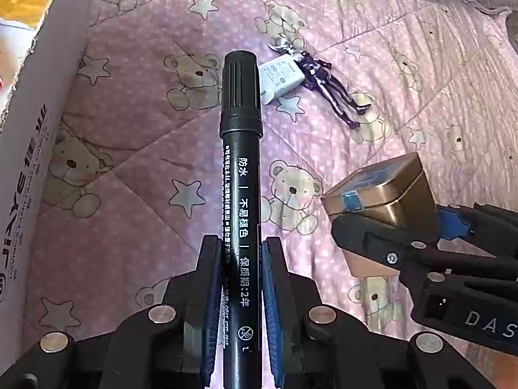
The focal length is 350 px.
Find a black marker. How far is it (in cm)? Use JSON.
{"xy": [240, 168], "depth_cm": 12.3}
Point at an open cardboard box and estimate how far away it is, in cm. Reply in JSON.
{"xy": [34, 133], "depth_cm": 16.1}
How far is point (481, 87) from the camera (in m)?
0.490
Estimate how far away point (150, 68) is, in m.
0.280
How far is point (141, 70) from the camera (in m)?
0.277
